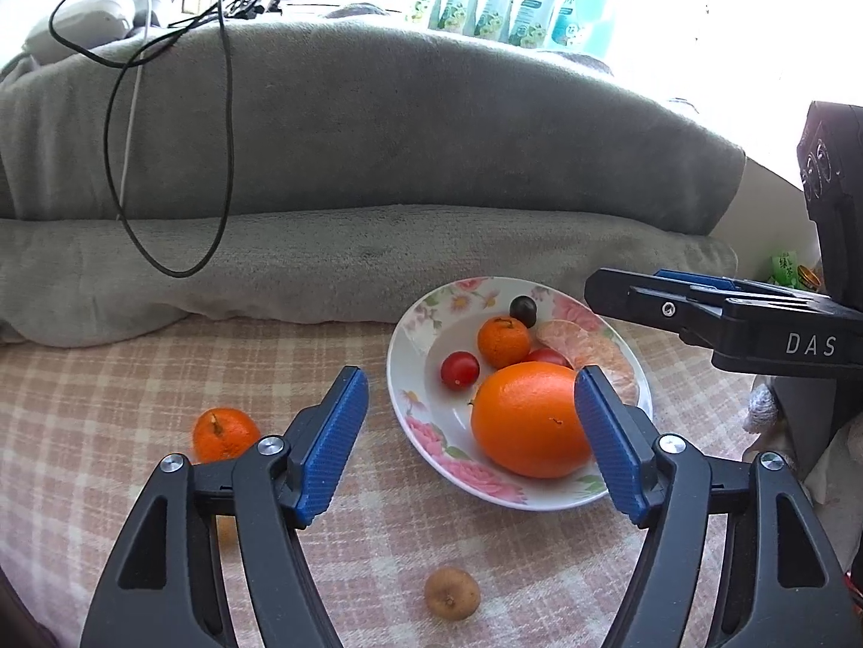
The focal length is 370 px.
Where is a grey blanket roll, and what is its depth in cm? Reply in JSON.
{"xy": [254, 273], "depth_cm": 20.3}
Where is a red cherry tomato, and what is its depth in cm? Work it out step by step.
Location: (460, 368)
Opposite edges: (440, 370), (479, 370)
Size in pixels = 479 - 440 = 39 px
Actual size ~ 2.5 cm
Distance = focal length * actual size / size in pixels = 370 * 2.5 / 39 = 23.7 cm
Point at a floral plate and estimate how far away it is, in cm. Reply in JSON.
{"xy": [443, 321], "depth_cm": 25.6}
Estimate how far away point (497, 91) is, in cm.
23.2
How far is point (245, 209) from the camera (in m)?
0.225
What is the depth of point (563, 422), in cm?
16.6
